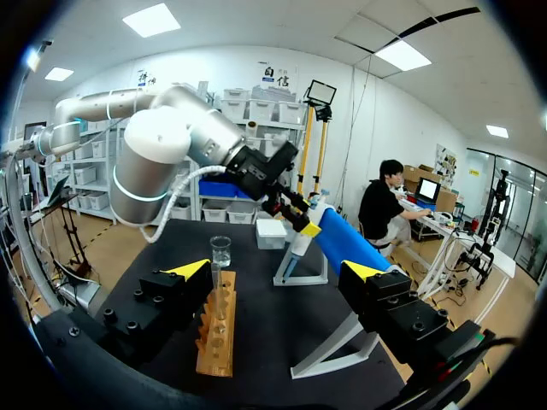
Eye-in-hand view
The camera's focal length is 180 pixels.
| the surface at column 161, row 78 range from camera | 5.9 ft |
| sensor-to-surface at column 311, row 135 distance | 7.7 ft |
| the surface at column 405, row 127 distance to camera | 8.2 ft |
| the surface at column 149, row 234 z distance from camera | 6.0 ft |
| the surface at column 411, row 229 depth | 8.4 ft |
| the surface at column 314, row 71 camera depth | 6.9 ft |
